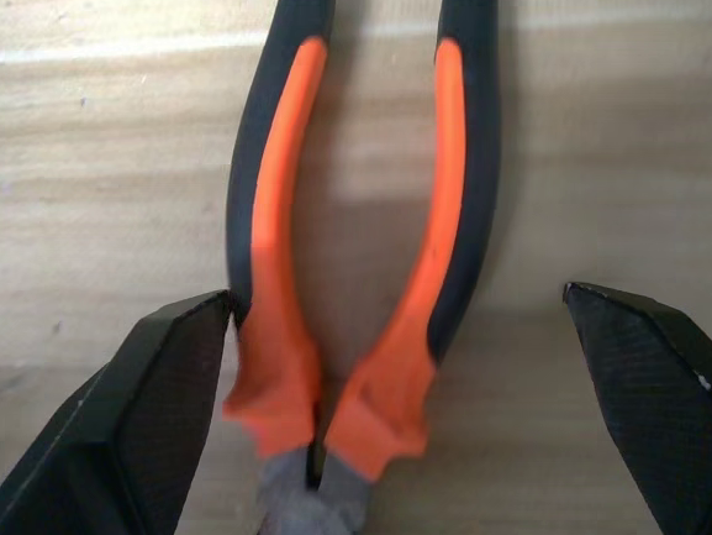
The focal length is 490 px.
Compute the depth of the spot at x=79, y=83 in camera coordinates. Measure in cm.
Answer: 11.9cm
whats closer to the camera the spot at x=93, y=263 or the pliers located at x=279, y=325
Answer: the pliers located at x=279, y=325
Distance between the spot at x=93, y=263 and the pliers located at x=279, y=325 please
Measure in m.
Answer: 0.055m
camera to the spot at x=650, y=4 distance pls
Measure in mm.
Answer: 104mm
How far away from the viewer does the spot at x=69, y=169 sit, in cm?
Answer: 11.9cm
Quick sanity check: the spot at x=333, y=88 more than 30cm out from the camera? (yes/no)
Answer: no
